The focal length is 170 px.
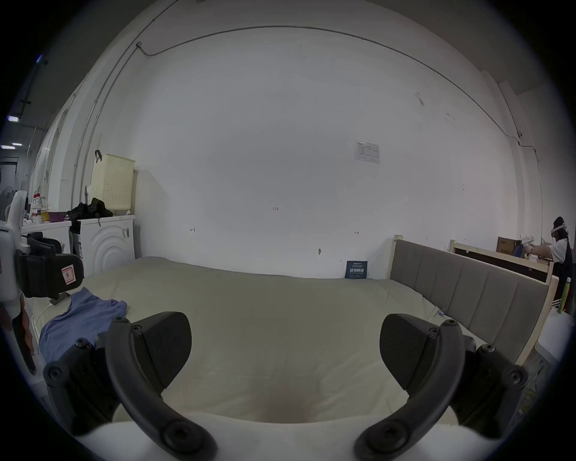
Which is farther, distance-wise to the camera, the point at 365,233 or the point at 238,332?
the point at 365,233

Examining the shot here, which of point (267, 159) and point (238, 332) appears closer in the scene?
point (238, 332)

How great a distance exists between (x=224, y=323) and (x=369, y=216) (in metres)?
1.166

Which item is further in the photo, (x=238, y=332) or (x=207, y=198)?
(x=207, y=198)

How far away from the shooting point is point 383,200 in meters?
1.193

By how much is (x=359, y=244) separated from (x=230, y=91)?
1658 millimetres

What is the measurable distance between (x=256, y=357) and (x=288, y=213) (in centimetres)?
93.1

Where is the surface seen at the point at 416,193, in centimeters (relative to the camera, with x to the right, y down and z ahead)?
(111.8, -32.6, 119.0)

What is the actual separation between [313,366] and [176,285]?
79.1 centimetres

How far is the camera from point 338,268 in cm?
123.2

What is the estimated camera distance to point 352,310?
71.7 cm

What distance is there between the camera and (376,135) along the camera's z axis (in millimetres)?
1144

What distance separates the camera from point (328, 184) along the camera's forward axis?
1179mm

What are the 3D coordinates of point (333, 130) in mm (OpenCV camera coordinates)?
(347, -776, 1139)

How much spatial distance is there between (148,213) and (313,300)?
4.929 feet

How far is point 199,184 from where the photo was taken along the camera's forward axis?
1.167 m

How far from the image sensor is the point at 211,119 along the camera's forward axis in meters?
1.112

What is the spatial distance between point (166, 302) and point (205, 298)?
0.635 ft

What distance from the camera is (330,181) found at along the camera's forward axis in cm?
117.8

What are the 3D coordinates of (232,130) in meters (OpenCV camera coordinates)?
(-0.433, -0.780, 1.128)

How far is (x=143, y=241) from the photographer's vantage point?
3.941 ft
